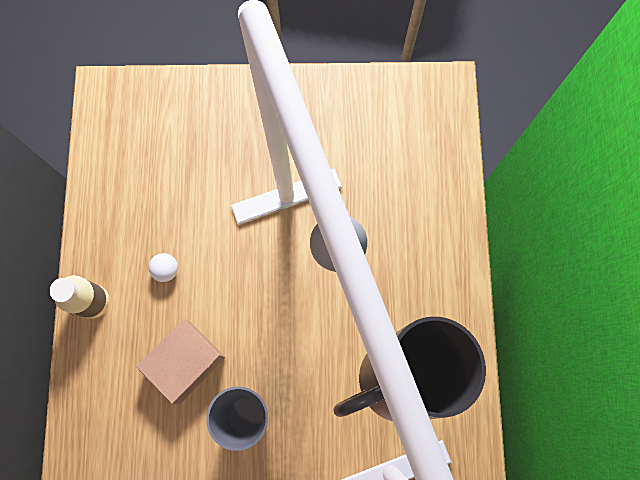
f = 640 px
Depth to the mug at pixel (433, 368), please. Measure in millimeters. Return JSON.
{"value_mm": 536}
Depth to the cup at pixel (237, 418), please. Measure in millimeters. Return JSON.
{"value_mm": 858}
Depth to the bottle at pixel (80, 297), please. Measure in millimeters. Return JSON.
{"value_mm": 812}
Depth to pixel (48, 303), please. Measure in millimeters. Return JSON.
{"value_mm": 1422}
